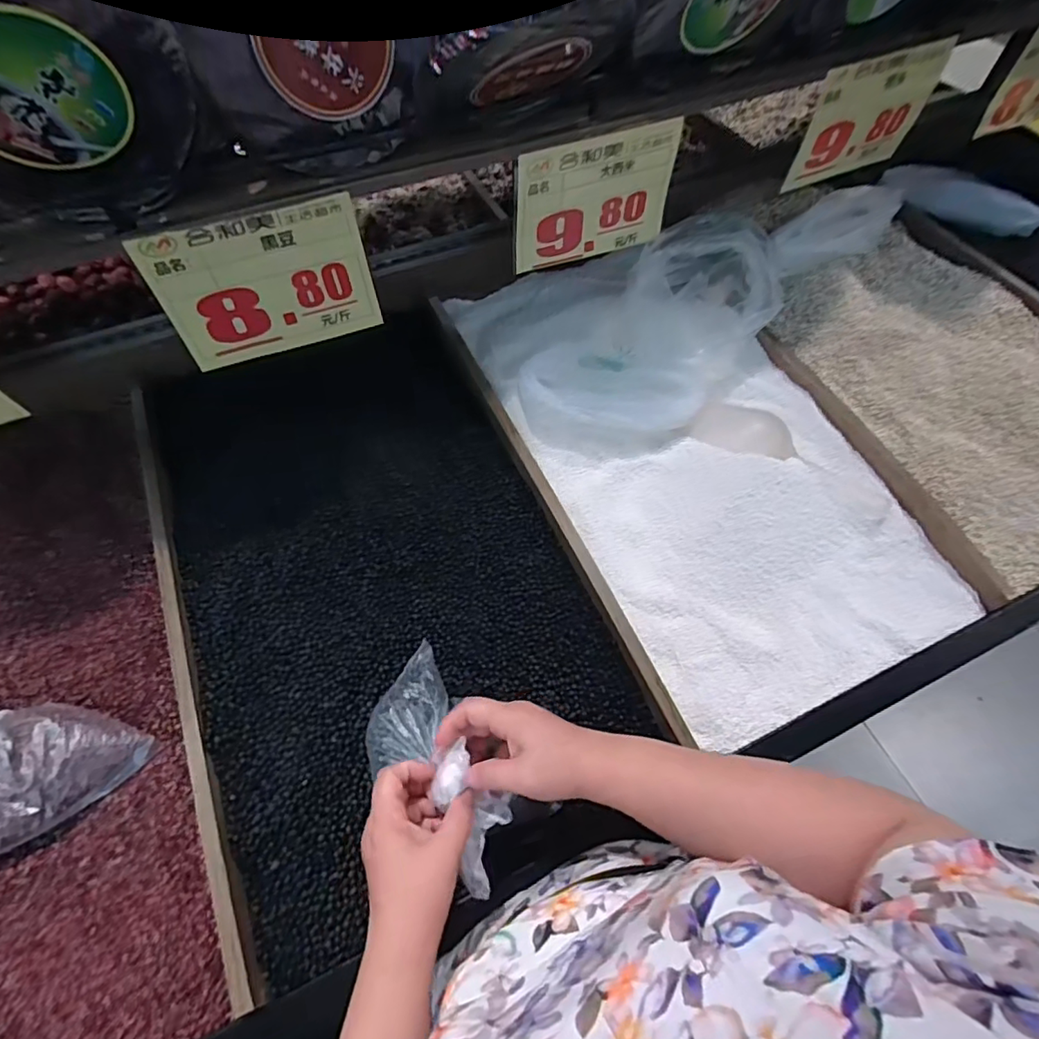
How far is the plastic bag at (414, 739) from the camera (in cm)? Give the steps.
Edges: (384, 693), (489, 895)
Physical size ≈ 19.1 cm
Size in the image = √((489 - 384)² + (895 - 693)²) = 228 px
Focal length ≈ 550 px
Distance = focal length · physical size / size in the image = 550 · 19.1 / 228 = 46.1 cm
